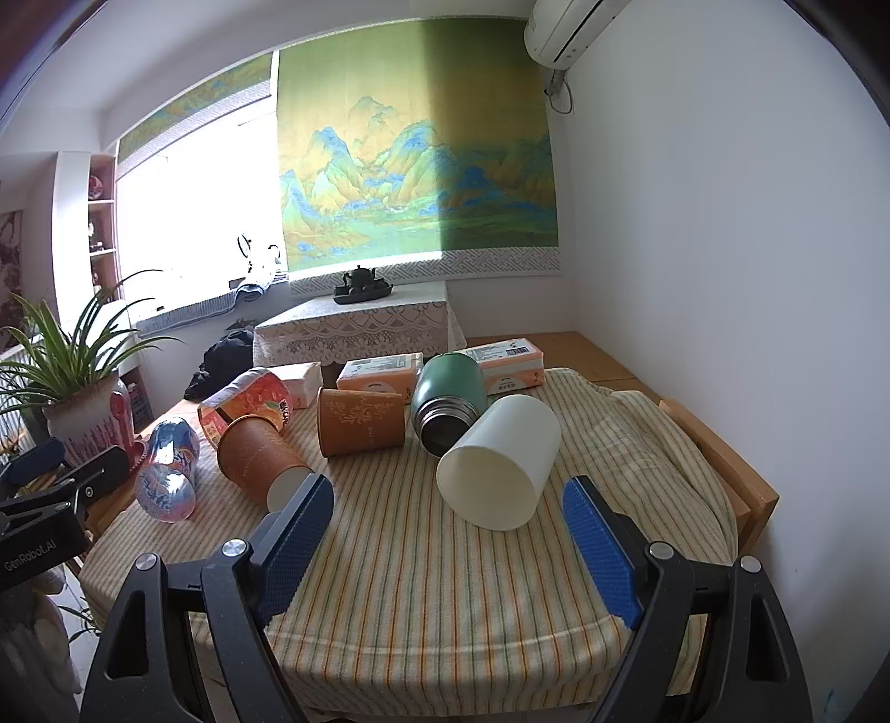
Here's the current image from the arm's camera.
Q: If a scanner swept across the photo starting from its right edge, which would it reach first, the green steel flask or the blue snack canister?
(A) the blue snack canister (B) the green steel flask
A: (B) the green steel flask
Q: Of the smooth white plastic cup or the blue snack canister, which one would someone be wrong to call the one on the left in this photo?
(A) the smooth white plastic cup (B) the blue snack canister
A: (A) the smooth white plastic cup
